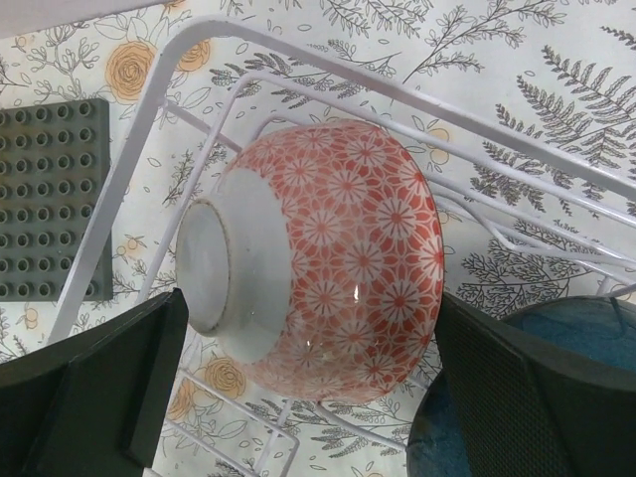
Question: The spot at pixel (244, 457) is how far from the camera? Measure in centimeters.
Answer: About 25.1 centimeters.

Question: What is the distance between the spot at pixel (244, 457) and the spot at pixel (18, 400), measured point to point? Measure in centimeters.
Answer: About 21.4 centimeters.

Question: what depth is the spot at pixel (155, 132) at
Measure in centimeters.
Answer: About 26.7 centimeters.

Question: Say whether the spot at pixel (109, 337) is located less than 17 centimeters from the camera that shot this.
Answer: Yes.

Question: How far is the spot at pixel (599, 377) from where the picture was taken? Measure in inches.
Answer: About 2.9 inches.

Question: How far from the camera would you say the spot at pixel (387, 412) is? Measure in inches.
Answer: About 9.3 inches.

